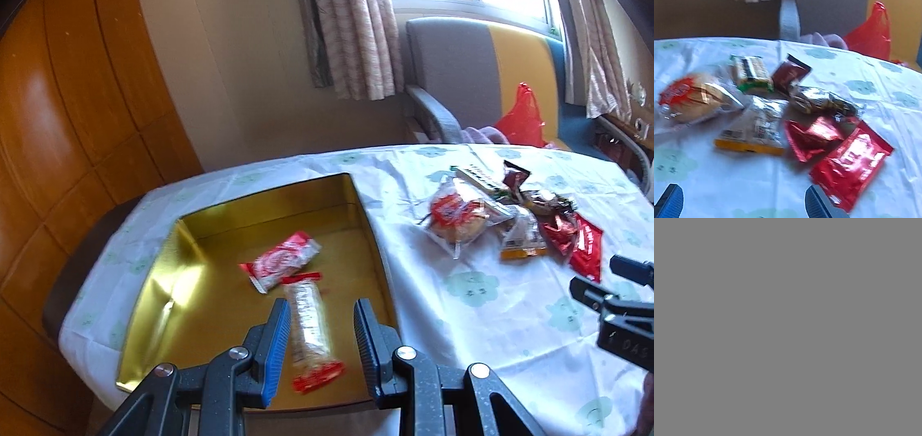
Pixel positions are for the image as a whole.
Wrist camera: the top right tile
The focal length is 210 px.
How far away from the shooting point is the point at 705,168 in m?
0.20

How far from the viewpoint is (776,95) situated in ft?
1.01

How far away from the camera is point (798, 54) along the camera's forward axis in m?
0.42

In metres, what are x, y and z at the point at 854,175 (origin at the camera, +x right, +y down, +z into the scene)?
(0.074, 0.069, 0.206)

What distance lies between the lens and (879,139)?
25.5 cm

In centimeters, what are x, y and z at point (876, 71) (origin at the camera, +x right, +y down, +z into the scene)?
(19.8, -8.6, 41.9)

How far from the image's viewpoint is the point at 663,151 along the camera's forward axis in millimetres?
205

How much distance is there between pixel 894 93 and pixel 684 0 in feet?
4.68

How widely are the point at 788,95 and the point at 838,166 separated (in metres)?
0.14

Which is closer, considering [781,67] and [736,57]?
[781,67]

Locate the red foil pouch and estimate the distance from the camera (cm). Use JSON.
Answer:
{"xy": [852, 163], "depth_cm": 21.8}

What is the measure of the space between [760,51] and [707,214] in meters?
0.33

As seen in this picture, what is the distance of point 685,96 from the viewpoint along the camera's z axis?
0.715 ft

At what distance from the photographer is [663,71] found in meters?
0.33

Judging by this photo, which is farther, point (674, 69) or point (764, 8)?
point (764, 8)

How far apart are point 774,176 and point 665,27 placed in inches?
63.01

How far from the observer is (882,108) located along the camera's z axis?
0.32 m

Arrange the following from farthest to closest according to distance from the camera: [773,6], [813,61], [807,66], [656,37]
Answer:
[656,37]
[773,6]
[813,61]
[807,66]
